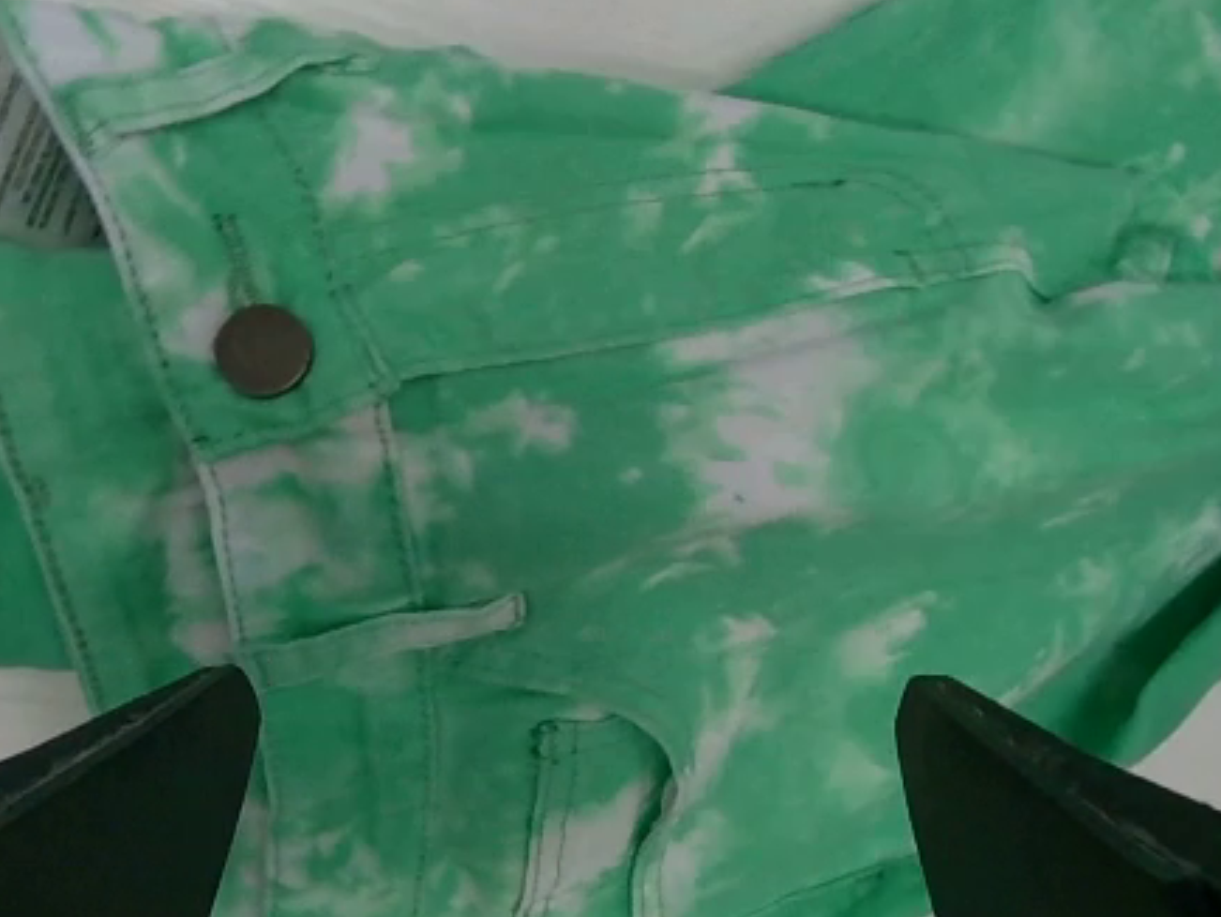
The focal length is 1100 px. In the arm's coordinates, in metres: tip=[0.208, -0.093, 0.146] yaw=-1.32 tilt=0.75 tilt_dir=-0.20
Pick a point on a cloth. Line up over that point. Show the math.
Cloth: at (713, 417)
Spot straight below the gripper: (440, 571)
Gap right in the image ≈ 0.056 m
Gap up in the image ≈ 0.029 m
Image right, in the arm's axes = (cos(yaw), sin(yaw)) = (cos(-1.32), sin(-1.32)) = (0.248, -0.969)
Image up, in the arm's axes = (-sin(yaw), cos(yaw)) = (0.969, 0.248)
Move = gap right × image right + gap up × image up = 0.056 × (0.248, -0.969) + 0.029 × (0.969, 0.248) = (0.042, -0.047) m
Target = tip + move = (0.208, -0.093) + (0.042, -0.047) = (0.250, -0.140) m
Distance to move = √(0.042² + (-0.047)²) = 0.063 m
Lined up before the move (within 0.02 m)? 0.063 ≥ 0.02, so no
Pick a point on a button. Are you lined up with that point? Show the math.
Button: at (263, 341)
Spot straight below the gripper: (440, 571)
Gap right in the image ≈ -0.031 m
Gap up in the image ≈ 0.045 m
Image right, in the arm's axes = (cos(yaw), sin(yaw)) = (cos(-1.32), sin(-1.32)) = (0.248, -0.969)
Image up, in the arm's axes = (-sin(yaw), cos(yaw)) = (0.969, 0.248)
Move = gap right × image right + gap up × image up = -0.031 × (0.248, -0.969) + 0.045 × (0.969, 0.248) = (0.036, 0.041) m
Target = tip + move = (0.208, -0.093) + (0.036, 0.041) = (0.244, -0.052) m
Distance to move = √(0.036² + 0.041²) = 0.055 m
Lined up (within 0.02 m)? 0.055 ≥ 0.02, so no
